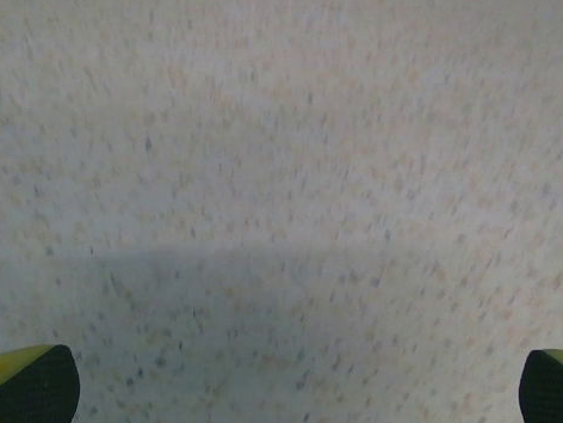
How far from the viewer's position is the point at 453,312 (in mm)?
200

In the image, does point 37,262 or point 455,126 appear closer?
point 37,262

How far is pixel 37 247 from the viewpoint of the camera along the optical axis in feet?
0.65

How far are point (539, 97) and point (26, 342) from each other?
31.1 cm

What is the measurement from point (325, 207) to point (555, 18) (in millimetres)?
272

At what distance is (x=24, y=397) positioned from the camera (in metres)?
0.08

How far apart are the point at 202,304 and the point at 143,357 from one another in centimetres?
3.0

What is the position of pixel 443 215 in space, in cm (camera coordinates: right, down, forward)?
(8.0, 0.2, 22.9)

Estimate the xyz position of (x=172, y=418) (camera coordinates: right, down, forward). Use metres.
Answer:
(-0.039, 0.073, 0.166)

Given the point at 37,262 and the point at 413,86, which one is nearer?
the point at 37,262

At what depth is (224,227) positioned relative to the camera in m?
0.21

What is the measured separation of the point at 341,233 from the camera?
218 mm

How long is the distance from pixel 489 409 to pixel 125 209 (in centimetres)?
17.4

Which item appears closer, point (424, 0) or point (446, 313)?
point (446, 313)

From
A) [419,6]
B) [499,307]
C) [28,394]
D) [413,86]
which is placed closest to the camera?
[28,394]

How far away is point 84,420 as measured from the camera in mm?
163

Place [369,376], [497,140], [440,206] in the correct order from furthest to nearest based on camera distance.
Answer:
1. [497,140]
2. [440,206]
3. [369,376]

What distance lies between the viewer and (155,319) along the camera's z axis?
0.612 ft

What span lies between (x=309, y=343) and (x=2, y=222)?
0.14 metres

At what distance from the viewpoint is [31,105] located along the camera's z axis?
24.7cm

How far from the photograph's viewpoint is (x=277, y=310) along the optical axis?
0.19 metres

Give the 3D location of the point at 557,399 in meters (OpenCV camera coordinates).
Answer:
(0.049, 0.033, 0.081)

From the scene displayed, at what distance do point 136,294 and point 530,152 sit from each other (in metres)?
0.22
